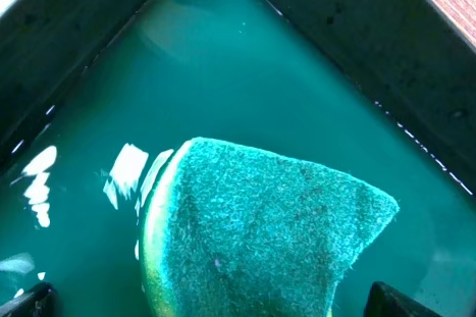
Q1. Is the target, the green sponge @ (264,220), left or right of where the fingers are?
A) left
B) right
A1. B

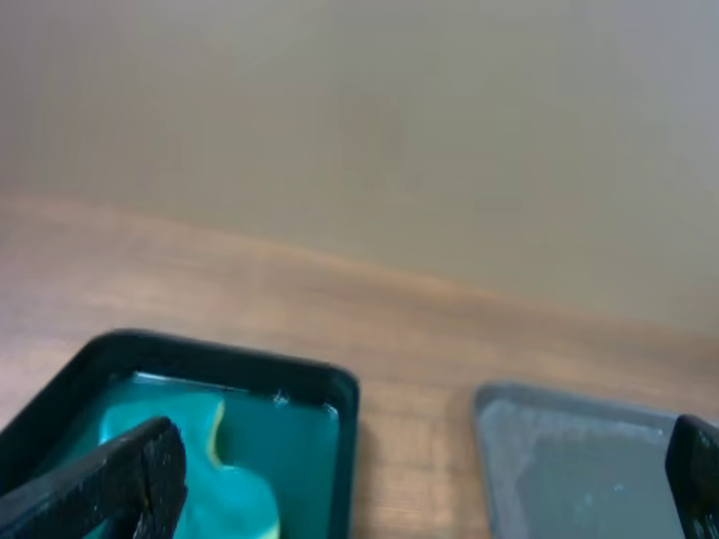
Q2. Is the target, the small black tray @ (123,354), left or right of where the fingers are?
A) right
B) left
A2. B

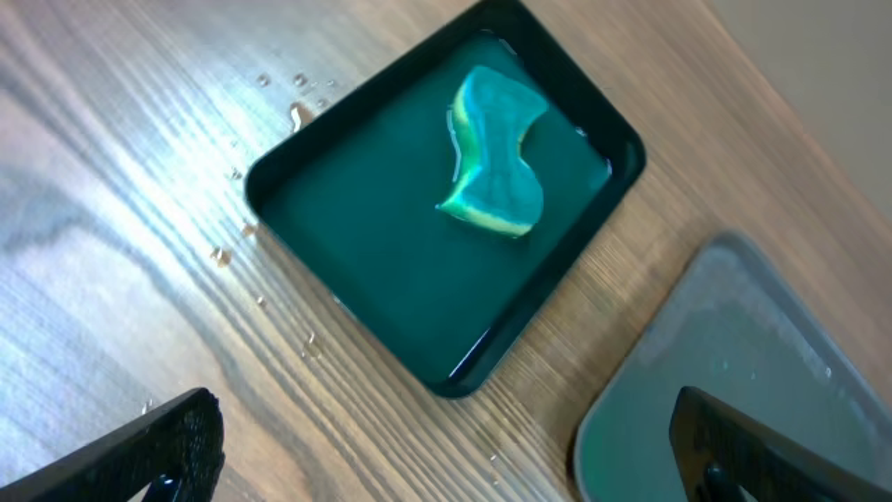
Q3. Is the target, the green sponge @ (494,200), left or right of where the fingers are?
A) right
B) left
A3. A

